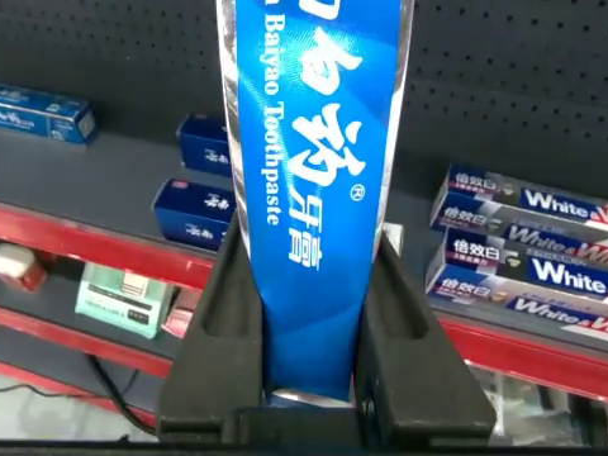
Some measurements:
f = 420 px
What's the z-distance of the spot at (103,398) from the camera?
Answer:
approximately 109.1 cm
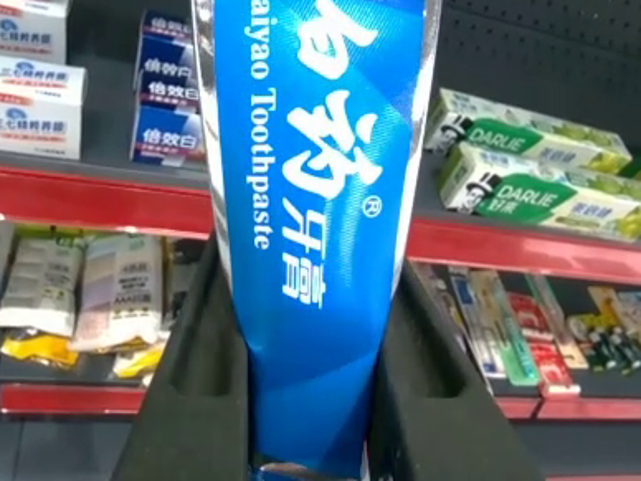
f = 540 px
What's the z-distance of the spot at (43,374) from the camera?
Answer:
approximately 68.9 cm
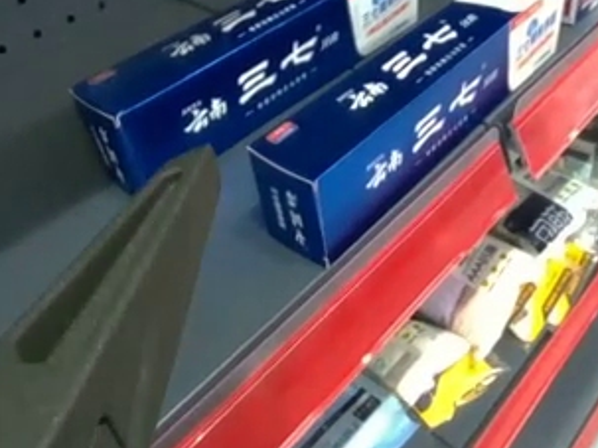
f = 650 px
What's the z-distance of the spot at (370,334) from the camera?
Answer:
approximately 31.5 cm
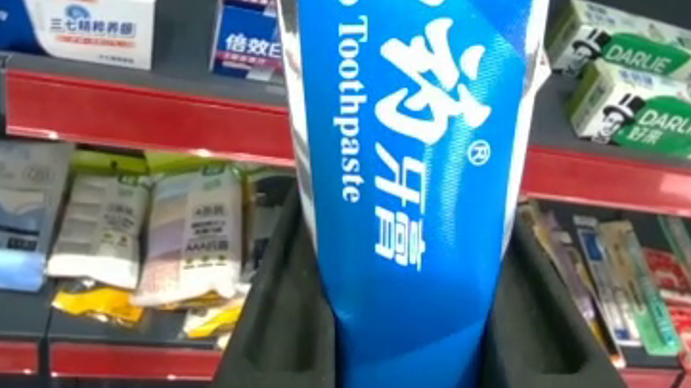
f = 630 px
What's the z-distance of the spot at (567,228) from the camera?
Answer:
approximately 100.1 cm
